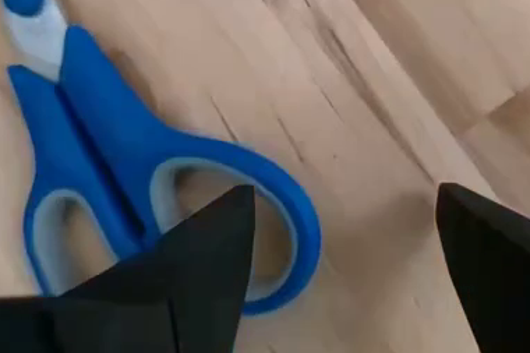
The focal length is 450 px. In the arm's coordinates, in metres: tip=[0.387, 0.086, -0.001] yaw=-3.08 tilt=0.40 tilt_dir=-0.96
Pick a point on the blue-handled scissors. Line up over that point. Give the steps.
Blue-handled scissors: pixel (112, 154)
Spot straight below the gripper: (356, 194)
Gap right in the picture ≈ -0.063 m
Gap up in the picture ≈ 0.010 m
Picture right, in the arm's axes = (cos(yaw), sin(yaw)) = (cos(-3.08), sin(-3.08)) = (-0.998, -0.062)
Picture up, in the arm's axes = (-sin(yaw), cos(yaw)) = (0.062, -0.998)
Move = gap right × picture right + gap up × picture up = -0.063 × (-0.998, -0.062) + 0.010 × (0.062, -0.998) = (0.063, -0.006) m
Target = tip + move = (0.387, 0.086) + (0.063, -0.006) = (0.450, 0.080) m
Distance to move = √(0.063² + (-0.006)²) = 0.063 m
Lined up before the move (within 0.02 m)? 0.063 ≥ 0.02, so no
